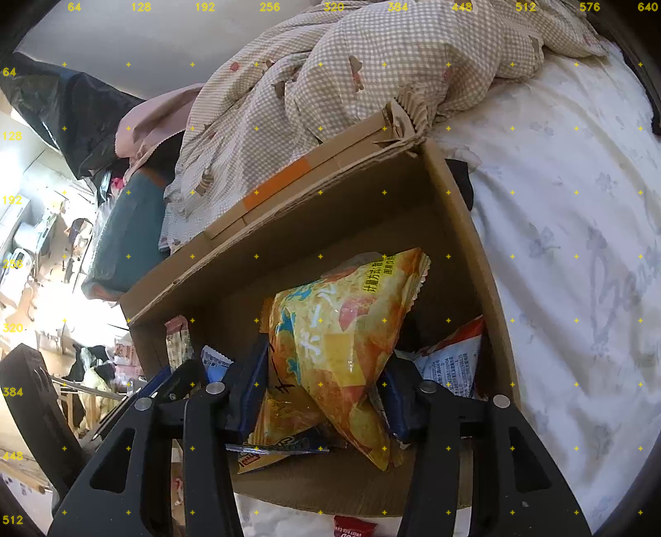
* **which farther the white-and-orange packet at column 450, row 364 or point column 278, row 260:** point column 278, row 260
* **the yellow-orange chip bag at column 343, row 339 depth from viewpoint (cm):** 8.7
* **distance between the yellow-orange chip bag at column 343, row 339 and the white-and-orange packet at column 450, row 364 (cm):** 5.8
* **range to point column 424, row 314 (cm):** 17.2
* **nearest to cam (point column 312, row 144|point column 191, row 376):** point column 191, row 376
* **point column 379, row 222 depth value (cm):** 18.1
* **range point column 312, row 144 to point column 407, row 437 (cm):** 36.7
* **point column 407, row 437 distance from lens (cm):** 6.2
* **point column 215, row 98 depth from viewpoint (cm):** 41.3
